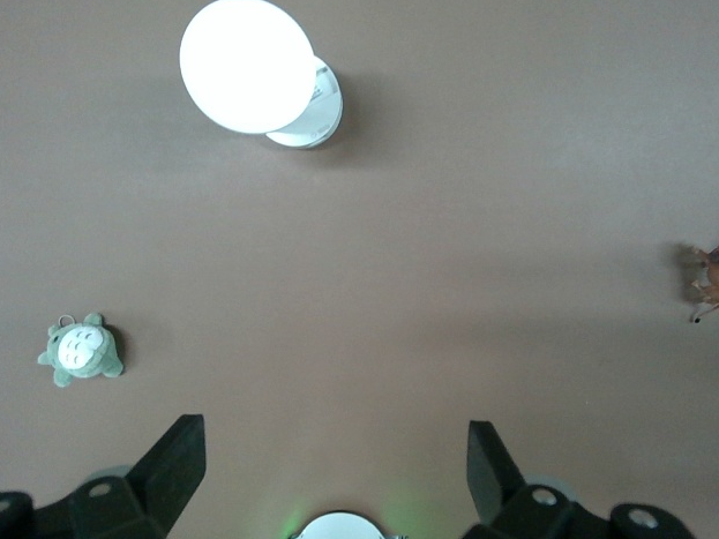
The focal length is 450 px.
How far into the scene is the lion statue @ <713, 277>, counting from the camera, in mm? Just the number.
Answer:
590
How far off is the lion statue @ <713, 277> from pixel <59, 51>, in mm? Just the number.
Answer:
932
Need depth of pixel <59, 51> from the camera. (Unit: mm) Just the number.
Answer:
608
is the camera less than 500 mm away from pixel <688, 438>
Reply YES or NO.
Answer:
NO
Please compute the straight-line distance between pixel <344, 440> and pixel <688, 438>. (Unit: mm) Just the number.
Answer:
528
How far off is pixel <522, 51> from whoever took this picture, in mm? Just the number.
Answer:
590
Tell me how far into the scene pixel <527, 124> sits, measured from the camera. (Unit: mm) Just the number.
Answer:
604
